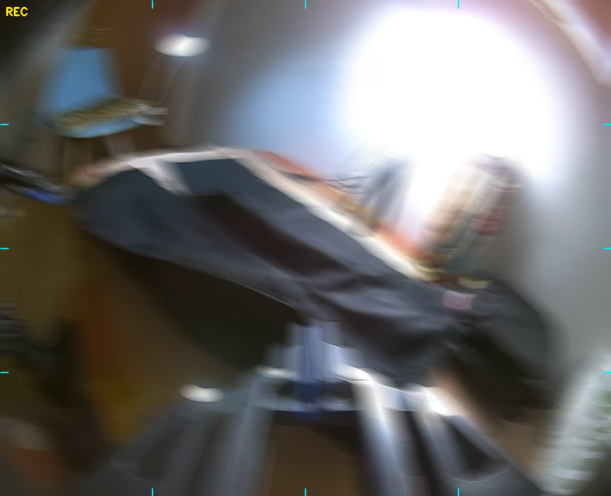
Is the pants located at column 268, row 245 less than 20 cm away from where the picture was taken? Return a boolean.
false
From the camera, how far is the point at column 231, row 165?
56.3 cm
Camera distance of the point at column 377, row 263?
41.8 cm
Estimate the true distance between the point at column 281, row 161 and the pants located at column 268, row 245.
51.7 cm
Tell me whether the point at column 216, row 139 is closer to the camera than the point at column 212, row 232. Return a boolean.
false
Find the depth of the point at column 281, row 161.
73.3 cm
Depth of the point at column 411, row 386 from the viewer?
23.6 cm
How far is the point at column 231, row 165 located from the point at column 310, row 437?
60.4 cm
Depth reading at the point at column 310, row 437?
17.5 cm
